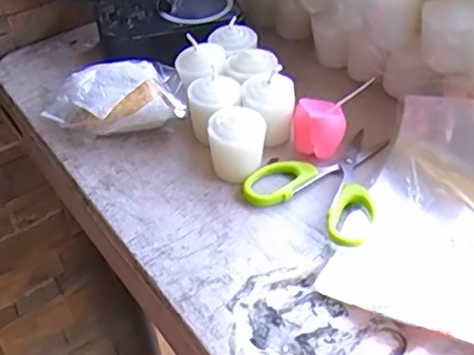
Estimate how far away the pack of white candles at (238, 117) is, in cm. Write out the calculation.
Opposite edges: (199, 141), (292, 80)
Physical span ≈ 8.2 cm
Span in pixels = √((292 − 199)² + (141 − 80)²) = 111 px
Focal length ≈ 600 px
Depth = focal length × physical span / span in pixels = 600 × 8.2 / 111 = 44.3 cm
